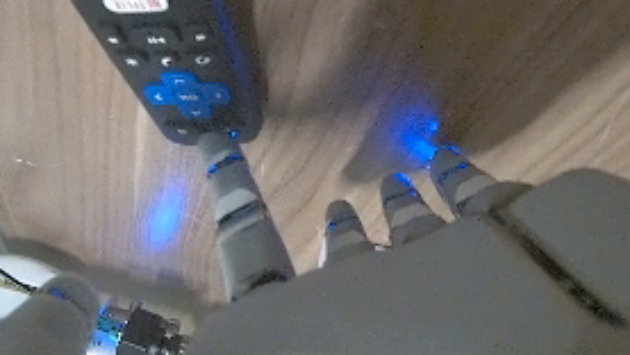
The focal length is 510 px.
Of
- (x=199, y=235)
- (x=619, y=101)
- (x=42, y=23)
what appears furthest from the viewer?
(x=199, y=235)

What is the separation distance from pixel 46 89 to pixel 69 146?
0.145 ft

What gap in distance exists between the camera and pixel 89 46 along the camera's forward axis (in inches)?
8.10

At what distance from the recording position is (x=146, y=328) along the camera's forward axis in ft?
1.236

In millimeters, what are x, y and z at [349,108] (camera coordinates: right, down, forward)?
(14, -26, 199)

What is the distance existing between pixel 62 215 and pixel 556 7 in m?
0.325

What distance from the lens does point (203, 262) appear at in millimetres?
365

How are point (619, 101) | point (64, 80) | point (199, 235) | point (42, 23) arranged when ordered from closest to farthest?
point (619, 101) → point (42, 23) → point (64, 80) → point (199, 235)

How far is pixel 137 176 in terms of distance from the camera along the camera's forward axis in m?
0.285

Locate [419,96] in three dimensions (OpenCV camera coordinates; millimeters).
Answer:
(39, -28, 185)

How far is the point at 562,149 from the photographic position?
0.622 ft

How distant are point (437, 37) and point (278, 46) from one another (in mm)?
57

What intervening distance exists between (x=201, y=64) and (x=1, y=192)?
0.820 feet

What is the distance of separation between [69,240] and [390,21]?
1.049ft

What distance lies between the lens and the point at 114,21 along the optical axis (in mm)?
154

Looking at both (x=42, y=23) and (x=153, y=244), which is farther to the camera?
(x=153, y=244)

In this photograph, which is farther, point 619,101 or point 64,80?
point 64,80

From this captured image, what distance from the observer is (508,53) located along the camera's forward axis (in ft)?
0.526

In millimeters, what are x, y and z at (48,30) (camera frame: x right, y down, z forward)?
(-106, -55, 204)

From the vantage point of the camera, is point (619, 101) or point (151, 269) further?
point (151, 269)

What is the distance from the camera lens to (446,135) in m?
0.200

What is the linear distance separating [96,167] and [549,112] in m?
0.232

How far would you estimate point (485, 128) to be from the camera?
191 mm
